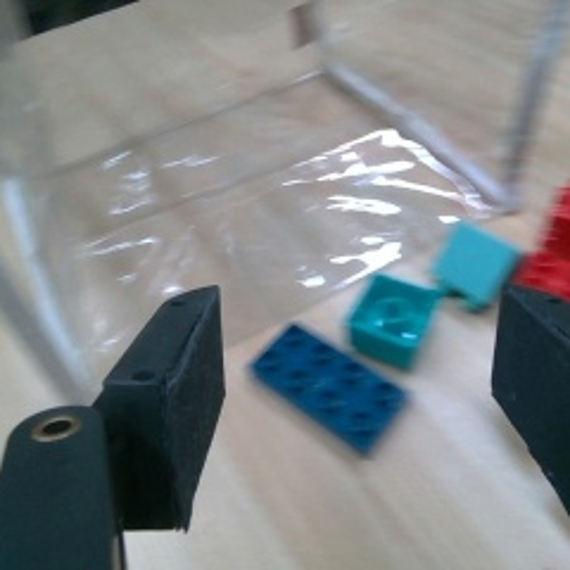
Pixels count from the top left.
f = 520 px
Physically, the blue brick located at x=347, y=397 is about 6.0 cm in length.
Side to side, the width of the blue brick located at x=347, y=397 is about 2.9 cm.
